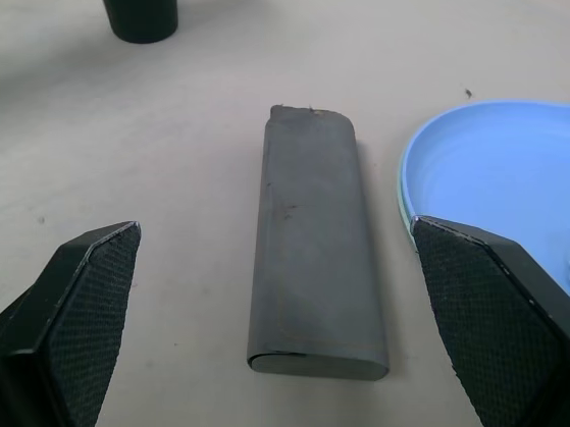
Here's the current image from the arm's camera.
- Quick check: width of the grey case @ (317, 326)? Report lengths in millimeters. Just the number.
= 58
- Can you see whether the light blue plate @ (486, 165) or the grey case @ (317, 326) is farther from the camera?
= light blue plate
